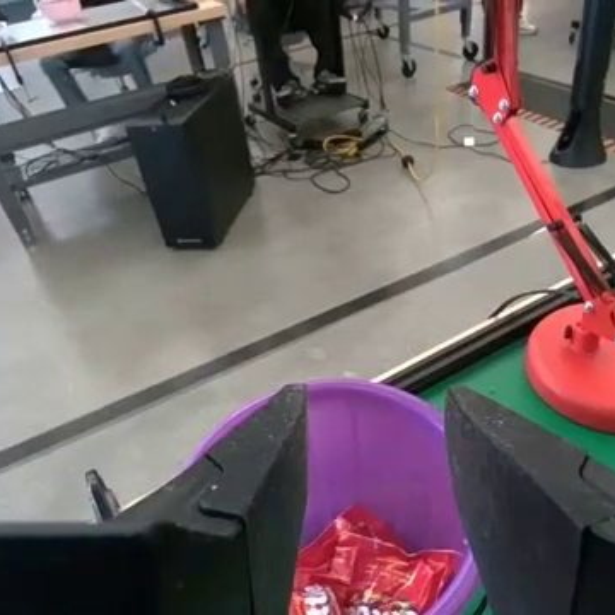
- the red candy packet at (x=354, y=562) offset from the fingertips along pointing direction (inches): 6.6
